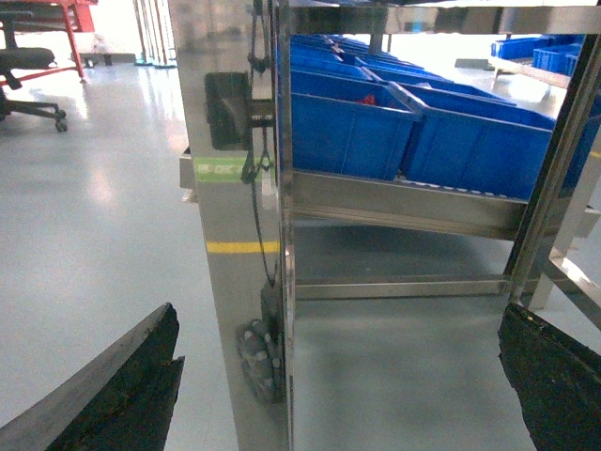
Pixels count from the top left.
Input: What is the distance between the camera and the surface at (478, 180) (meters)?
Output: 0.91 m
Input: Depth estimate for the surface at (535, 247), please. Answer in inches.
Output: 32 in
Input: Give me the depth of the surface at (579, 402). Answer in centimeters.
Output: 7 cm
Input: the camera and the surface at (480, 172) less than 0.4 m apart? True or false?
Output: false
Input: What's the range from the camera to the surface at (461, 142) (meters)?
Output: 0.85 m
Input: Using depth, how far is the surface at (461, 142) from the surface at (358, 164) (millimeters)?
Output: 239 mm
